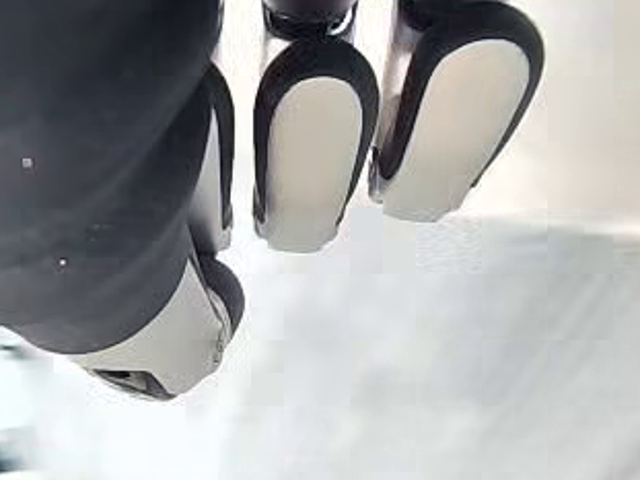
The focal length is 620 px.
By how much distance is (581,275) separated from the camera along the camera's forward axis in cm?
63.5

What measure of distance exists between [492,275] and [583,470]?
0.646ft

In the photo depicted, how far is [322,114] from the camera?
0.304 ft

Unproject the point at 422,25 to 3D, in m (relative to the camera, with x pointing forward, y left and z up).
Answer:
(0.091, -0.015, 0.031)

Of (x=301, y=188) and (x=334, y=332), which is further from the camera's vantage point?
(x=334, y=332)

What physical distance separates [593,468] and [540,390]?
78mm

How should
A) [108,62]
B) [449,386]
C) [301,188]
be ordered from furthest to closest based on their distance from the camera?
[449,386] > [301,188] > [108,62]

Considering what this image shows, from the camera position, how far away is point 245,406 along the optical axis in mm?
1028

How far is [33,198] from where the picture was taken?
5.8 cm

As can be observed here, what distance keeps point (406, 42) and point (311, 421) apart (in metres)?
0.875

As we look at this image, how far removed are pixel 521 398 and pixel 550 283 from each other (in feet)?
0.413

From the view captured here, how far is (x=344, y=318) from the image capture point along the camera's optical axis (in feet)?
2.802

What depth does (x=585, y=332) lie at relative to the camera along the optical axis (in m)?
0.640

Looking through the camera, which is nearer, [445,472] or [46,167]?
[46,167]

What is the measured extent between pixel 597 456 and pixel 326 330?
347 millimetres

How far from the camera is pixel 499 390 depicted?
70.7 cm

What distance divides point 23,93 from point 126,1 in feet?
0.041

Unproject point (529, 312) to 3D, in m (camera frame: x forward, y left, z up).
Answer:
(0.673, -0.204, -0.071)

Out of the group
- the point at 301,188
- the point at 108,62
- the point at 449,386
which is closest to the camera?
the point at 108,62

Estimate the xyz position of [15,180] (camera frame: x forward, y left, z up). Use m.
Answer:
(0.055, 0.029, 0.006)

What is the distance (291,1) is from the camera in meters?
0.084

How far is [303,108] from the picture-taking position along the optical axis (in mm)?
91
